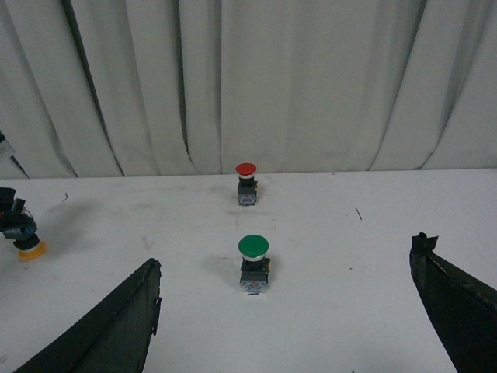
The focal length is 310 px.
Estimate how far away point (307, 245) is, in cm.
49.4
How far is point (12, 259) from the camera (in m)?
0.487
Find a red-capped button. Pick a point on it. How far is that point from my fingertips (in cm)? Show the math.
Where the fingertips would meet: at (273, 259), depth ≈ 10.0 cm
Red-capped button: at (244, 169), depth ≈ 56.8 cm
Ahead = object depth - fingertip depth = 56.8 - 10.0 = 46.8 cm
Right of the fingertips ≈ -1.7 cm
Down from the fingertips ≈ -6.1 cm
Distance = sqrt(ahead^2 + right^2 + down^2) = sqrt(46.8^2 + (-1.7)^2 + (-6.1)^2) = 47.2 cm
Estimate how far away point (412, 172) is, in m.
0.692
